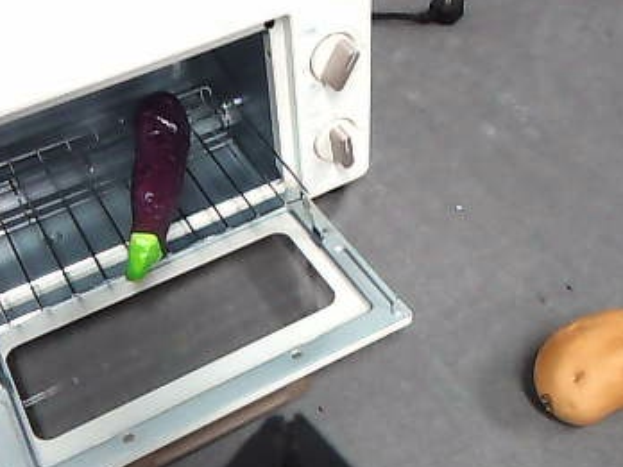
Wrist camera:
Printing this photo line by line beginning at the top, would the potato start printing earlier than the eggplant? No
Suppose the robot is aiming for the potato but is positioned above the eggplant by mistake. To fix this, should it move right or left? Right
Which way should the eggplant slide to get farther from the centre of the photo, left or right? Left
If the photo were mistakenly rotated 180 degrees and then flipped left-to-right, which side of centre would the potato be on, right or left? Right
